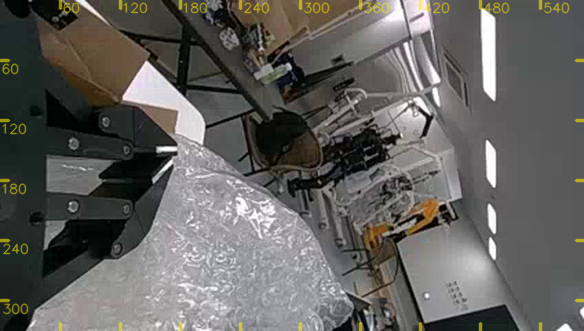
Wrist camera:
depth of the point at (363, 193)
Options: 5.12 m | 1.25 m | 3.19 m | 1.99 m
5.12 m

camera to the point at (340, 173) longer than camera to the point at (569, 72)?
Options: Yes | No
Yes

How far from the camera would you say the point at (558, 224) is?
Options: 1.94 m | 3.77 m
3.77 m

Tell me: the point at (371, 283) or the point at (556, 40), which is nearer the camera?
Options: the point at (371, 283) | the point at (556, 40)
the point at (556, 40)

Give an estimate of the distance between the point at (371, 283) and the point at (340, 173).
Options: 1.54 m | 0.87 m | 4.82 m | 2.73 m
2.73 m

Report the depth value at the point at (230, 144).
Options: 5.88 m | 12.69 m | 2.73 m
2.73 m

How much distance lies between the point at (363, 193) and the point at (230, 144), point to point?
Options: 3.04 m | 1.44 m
3.04 m

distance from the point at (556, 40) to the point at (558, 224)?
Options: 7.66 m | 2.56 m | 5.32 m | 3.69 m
2.56 m

